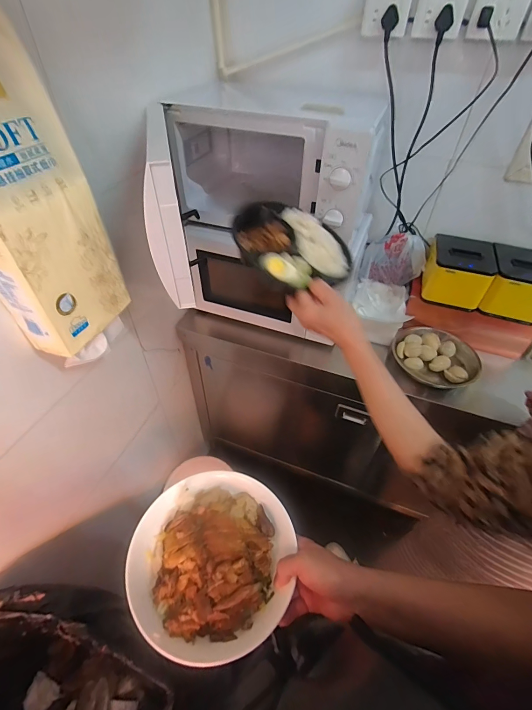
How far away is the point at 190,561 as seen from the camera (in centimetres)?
37.9

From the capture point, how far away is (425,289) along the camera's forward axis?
888 mm

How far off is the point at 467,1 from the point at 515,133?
26.2 cm

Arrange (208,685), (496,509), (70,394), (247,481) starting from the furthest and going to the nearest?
(208,685) → (70,394) → (247,481) → (496,509)

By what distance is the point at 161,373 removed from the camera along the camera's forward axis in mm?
1017

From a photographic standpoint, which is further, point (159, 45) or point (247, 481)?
point (159, 45)

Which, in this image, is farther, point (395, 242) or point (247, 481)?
point (395, 242)

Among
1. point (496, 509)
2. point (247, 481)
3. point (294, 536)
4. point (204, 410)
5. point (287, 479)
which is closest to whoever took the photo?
point (496, 509)

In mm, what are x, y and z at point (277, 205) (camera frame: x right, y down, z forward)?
(21, -264, 591)

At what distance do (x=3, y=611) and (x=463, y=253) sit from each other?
121.2cm

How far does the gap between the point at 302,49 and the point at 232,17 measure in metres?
0.181

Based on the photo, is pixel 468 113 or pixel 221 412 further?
pixel 221 412

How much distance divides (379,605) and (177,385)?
2.987 ft

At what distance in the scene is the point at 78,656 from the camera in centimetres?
79.5

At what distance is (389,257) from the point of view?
94.5 centimetres

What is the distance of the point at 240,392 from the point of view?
1476 mm

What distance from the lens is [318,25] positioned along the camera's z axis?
27.83 inches

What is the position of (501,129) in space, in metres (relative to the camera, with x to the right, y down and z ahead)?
(0.519, -0.497, 0.738)

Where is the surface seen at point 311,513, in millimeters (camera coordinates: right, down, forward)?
(198, 696, 1469)

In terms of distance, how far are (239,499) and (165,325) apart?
626 mm

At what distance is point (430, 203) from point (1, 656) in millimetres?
1445

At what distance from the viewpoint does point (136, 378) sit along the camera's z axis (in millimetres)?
902

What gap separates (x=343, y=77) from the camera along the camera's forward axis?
0.740 m
